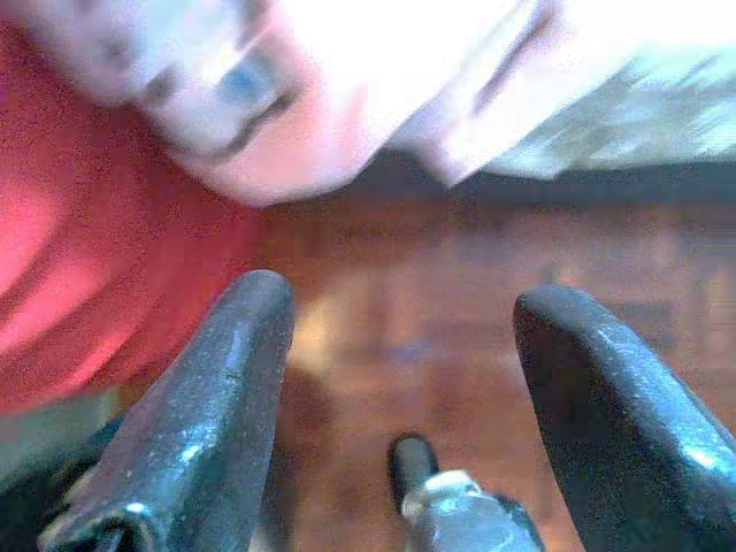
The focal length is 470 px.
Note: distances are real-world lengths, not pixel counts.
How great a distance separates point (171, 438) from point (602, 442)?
0.194 feet

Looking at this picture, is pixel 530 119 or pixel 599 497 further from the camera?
pixel 530 119

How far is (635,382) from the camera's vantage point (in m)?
0.063

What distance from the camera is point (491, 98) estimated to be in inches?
11.40

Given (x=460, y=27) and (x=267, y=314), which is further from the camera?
(x=460, y=27)

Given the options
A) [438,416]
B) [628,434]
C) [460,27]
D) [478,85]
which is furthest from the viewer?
[438,416]

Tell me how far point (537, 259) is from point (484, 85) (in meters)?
0.431

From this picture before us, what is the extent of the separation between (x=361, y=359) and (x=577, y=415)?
1.974 feet

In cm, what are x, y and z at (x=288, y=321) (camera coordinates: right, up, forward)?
(-1.7, -1.0, 9.4)

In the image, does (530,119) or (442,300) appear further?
(442,300)

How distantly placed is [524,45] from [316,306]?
1.570 ft

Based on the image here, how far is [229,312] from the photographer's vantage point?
0.078 m

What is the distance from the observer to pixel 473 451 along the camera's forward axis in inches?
25.47

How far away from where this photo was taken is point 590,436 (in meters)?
0.070

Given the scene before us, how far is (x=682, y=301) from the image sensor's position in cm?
66.7

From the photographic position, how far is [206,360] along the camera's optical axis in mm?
65

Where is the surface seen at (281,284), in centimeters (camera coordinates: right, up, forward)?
(-1.8, -0.2, 9.5)

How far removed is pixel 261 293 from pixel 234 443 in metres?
0.032

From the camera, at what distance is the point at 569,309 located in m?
0.083

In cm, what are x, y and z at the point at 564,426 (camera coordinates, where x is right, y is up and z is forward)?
(3.3, -2.6, 7.8)

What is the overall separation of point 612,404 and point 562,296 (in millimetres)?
28

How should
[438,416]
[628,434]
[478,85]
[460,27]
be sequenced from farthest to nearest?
[438,416] > [478,85] > [460,27] > [628,434]

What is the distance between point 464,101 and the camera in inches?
11.38
